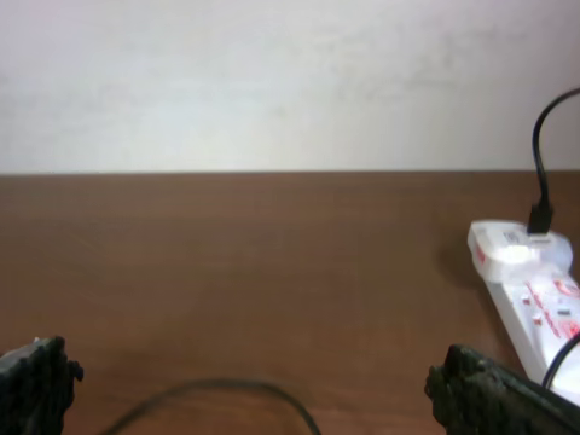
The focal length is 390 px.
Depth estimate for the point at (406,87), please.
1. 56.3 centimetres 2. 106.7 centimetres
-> 1
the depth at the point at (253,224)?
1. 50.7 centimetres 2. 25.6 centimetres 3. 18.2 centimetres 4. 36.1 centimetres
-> 1
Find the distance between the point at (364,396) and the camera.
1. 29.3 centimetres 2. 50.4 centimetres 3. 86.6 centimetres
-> 1
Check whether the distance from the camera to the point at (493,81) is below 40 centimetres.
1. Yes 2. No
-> 2
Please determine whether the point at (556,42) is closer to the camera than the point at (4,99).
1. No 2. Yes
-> 2
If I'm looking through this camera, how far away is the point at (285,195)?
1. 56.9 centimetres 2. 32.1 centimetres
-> 1
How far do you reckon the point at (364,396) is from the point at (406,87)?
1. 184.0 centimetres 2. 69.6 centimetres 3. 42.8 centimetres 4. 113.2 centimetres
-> 3
